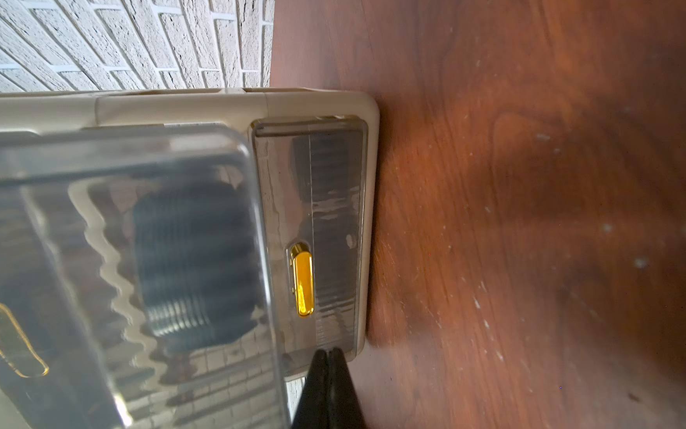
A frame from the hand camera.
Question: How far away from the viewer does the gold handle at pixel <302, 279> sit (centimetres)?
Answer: About 14.7 cm.

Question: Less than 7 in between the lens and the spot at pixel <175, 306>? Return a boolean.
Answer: true

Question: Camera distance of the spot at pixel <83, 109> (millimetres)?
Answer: About 91 mm from the camera.

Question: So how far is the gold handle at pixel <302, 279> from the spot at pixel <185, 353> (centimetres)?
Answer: Straight line: 6.6 cm.

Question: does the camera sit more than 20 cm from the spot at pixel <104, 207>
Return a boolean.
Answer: false

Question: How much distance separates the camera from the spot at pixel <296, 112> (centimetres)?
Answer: Approximately 11.6 cm.

